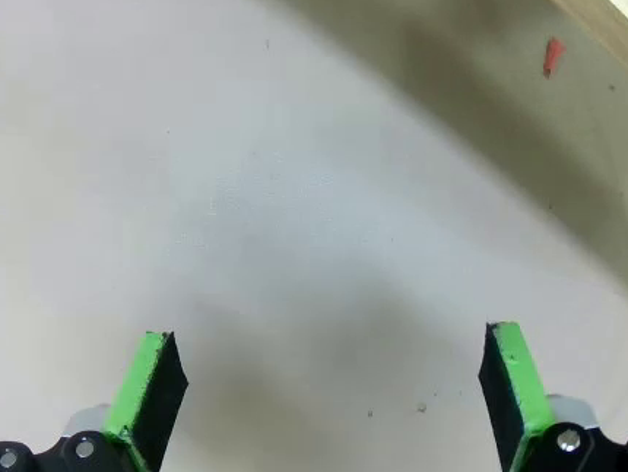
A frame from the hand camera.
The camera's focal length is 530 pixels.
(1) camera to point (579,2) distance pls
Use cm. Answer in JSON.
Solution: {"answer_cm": 10.0}
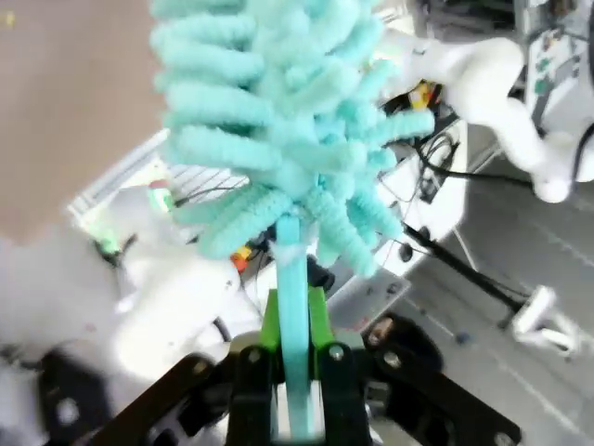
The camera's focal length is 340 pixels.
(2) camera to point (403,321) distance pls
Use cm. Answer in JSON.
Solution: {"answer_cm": 185.4}
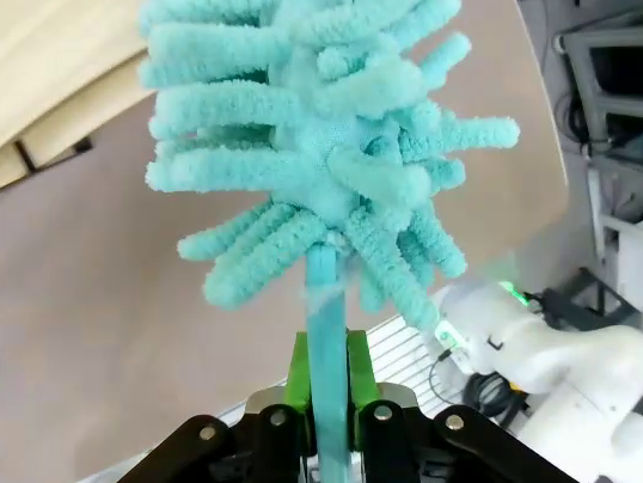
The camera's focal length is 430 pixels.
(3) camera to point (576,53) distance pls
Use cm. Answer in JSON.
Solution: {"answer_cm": 142.5}
